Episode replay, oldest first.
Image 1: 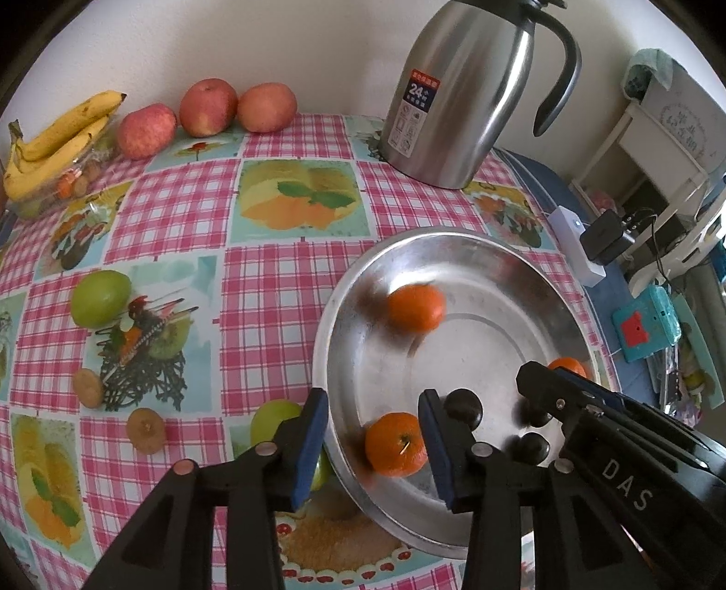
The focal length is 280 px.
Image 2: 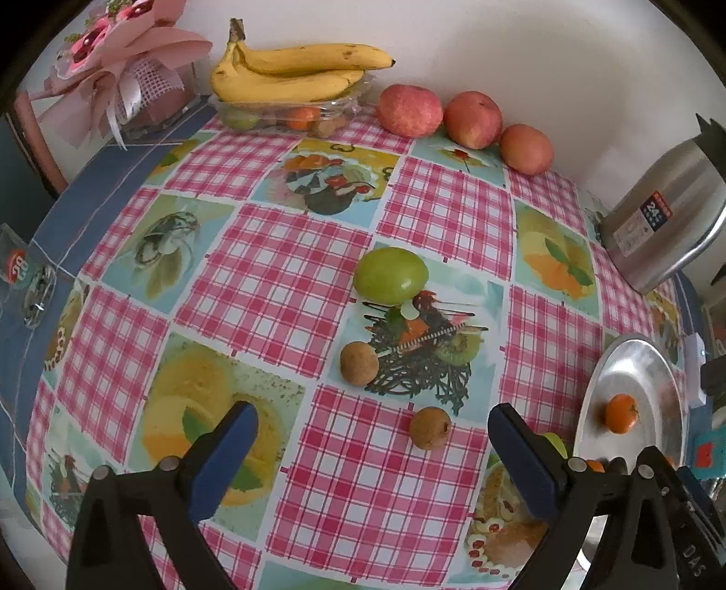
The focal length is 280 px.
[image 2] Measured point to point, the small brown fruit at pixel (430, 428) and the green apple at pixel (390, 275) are 3.8in apart.
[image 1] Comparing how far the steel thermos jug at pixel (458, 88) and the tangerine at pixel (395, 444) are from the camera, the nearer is the tangerine.
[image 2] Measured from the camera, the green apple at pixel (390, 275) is 7.0in away.
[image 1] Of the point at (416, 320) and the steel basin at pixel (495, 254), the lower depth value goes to the point at (416, 320).
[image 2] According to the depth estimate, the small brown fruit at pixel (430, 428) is 5.7in from the camera.
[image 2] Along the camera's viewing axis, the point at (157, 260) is 8.0in out.
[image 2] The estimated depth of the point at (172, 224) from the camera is 8.8in.
